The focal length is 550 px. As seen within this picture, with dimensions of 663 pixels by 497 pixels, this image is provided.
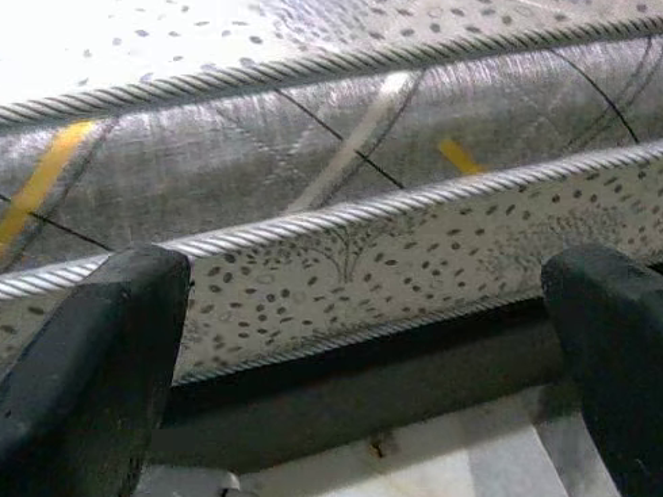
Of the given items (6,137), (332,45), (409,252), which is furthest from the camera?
(409,252)

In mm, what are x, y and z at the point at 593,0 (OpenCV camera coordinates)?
(137, -129, 287)

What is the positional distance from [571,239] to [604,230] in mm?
23

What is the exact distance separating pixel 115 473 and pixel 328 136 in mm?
191

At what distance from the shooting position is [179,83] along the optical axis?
229mm

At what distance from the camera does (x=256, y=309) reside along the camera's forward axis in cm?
30.4

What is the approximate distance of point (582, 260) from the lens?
9.4 centimetres

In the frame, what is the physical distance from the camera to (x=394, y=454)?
55.7 cm

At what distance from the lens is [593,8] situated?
0.282m

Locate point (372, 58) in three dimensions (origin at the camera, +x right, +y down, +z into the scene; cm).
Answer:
(1.9, -8.5, 24.7)

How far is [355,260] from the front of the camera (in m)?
0.294

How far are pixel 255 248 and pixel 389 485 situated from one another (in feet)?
1.221

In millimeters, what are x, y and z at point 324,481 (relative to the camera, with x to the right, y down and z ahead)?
(-7, 222, 537)

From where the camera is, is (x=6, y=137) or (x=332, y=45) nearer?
(x=6, y=137)

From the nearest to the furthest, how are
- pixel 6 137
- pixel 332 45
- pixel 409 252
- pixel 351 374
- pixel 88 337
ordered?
pixel 88 337
pixel 6 137
pixel 332 45
pixel 409 252
pixel 351 374

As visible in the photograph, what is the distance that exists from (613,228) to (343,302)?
0.182 metres

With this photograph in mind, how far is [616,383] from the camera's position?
0.268ft

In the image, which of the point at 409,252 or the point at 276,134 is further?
the point at 409,252

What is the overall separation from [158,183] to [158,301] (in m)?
0.159

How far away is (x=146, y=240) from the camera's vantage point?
9.63 inches

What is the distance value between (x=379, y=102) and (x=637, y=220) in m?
0.212

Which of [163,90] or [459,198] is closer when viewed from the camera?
[163,90]

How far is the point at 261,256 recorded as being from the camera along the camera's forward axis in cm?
26.8
